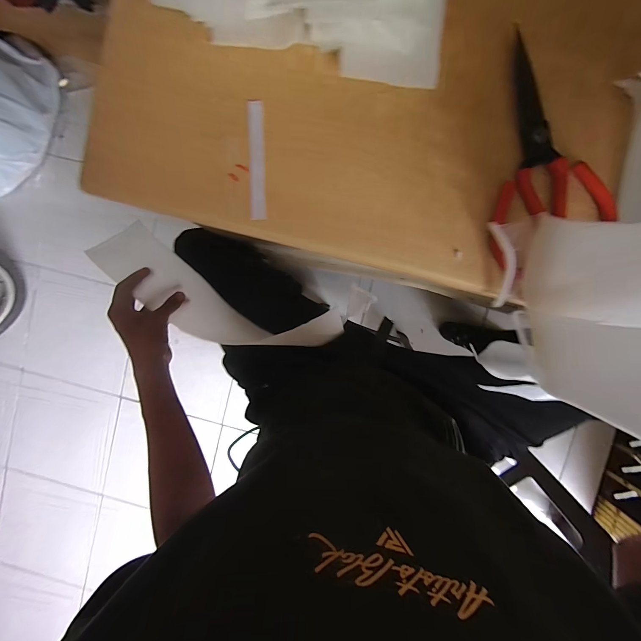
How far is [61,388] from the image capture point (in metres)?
1.26

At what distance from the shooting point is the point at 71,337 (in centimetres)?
126.0

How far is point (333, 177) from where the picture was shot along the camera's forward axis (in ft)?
0.98

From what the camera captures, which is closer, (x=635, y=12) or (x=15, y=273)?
(x=635, y=12)

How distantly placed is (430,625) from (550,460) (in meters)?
0.92

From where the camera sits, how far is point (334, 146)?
29.7cm

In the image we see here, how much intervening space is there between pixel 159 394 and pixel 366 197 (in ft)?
1.13

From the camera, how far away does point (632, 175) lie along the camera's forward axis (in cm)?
26.8

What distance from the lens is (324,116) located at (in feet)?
0.97

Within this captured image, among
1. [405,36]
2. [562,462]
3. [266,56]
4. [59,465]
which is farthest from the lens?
[59,465]

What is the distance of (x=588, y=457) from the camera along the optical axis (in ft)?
3.50

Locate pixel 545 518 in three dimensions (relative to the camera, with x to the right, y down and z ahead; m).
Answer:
(0.813, 0.715, 1.085)

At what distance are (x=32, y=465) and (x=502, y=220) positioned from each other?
179.9 cm

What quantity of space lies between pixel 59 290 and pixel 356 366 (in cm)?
131.3

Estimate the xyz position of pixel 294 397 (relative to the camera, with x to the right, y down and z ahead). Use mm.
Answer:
(-45, 132, 515)

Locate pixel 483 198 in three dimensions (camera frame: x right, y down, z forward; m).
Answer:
(0.158, -0.118, 0.291)

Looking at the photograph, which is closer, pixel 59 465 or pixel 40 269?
pixel 40 269

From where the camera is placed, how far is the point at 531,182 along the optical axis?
28.2 centimetres

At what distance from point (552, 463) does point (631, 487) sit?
209 millimetres

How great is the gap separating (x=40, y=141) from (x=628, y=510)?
2.29m

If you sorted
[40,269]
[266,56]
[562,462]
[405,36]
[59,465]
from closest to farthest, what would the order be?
[405,36], [266,56], [562,462], [40,269], [59,465]

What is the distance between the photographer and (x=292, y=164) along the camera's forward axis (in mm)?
302

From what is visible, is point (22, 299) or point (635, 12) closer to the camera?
point (635, 12)
